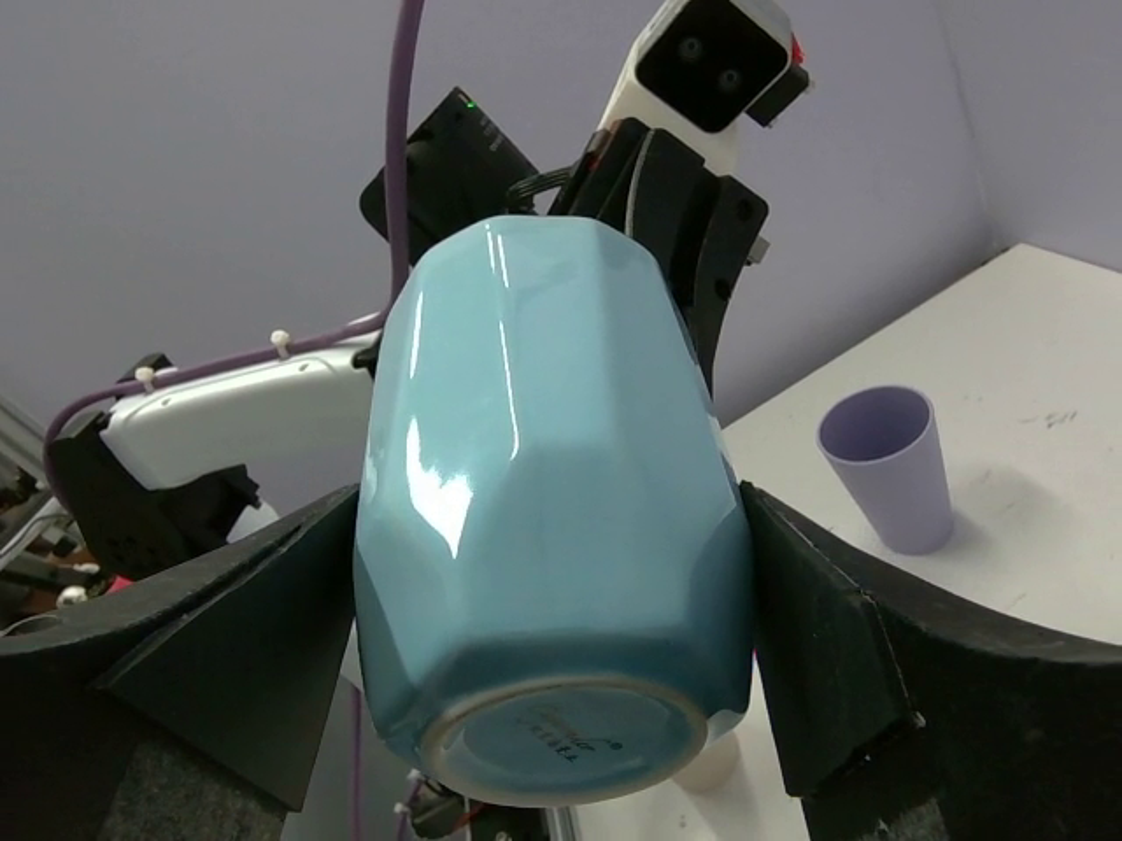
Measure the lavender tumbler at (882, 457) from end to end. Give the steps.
Real size ≈ 14.1 cm
Opposite edges: (869, 388), (900, 552)
Size in the image = √((900 - 869)² + (552 - 388)²) = 167 px
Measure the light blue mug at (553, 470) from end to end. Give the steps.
Real size ≈ 11.9 cm
Opposite edges: (553, 218), (553, 805)
Size in the image = 805 - 218 = 587 px
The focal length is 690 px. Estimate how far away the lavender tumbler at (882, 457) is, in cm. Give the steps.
Distance = focal length · real size / size in the image = 690 · 14.1 / 167 = 58.3 cm
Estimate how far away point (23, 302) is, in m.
0.65
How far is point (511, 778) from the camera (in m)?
0.11
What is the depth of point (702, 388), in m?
0.14
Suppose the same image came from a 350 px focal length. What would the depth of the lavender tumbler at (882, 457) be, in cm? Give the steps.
Distance = focal length · real size / size in the image = 350 · 14.1 / 167 = 29.6 cm
